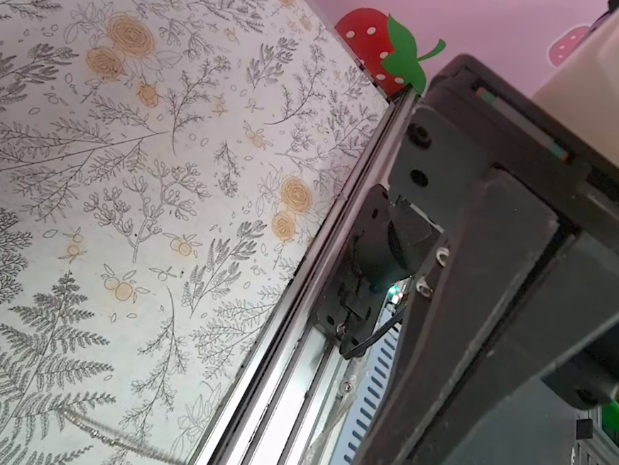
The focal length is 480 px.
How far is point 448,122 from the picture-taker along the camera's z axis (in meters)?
0.115

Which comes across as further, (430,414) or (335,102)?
(335,102)

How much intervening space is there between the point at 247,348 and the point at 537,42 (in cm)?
51.4

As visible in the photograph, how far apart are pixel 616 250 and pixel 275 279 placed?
383 mm

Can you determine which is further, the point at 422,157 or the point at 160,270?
the point at 160,270

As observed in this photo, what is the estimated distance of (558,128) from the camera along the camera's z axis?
4.33 inches

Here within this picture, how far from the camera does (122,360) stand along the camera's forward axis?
1.241ft

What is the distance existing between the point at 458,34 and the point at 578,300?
61.6 centimetres

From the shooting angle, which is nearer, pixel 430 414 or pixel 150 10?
pixel 430 414

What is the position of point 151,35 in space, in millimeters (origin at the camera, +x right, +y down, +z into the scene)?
(-142, -173, 474)

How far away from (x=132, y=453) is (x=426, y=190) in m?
0.311

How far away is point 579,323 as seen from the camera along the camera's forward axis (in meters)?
0.097

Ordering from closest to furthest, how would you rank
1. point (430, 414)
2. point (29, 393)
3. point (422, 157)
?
point (430, 414)
point (422, 157)
point (29, 393)

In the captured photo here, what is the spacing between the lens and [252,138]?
505 millimetres

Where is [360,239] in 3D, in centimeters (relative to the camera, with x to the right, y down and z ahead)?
(5.9, 0.7, 52.6)

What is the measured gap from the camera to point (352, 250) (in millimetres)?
522

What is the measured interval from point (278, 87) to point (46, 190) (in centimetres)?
25.5

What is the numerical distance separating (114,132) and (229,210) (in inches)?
4.32

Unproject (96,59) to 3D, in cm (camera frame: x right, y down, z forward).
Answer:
(-17.3, -13.8, 43.8)

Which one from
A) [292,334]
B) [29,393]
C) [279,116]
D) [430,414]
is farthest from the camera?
[279,116]

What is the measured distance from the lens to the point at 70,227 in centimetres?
38.6

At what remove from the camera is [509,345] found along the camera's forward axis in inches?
3.87

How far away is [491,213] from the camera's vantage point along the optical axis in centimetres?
10.6
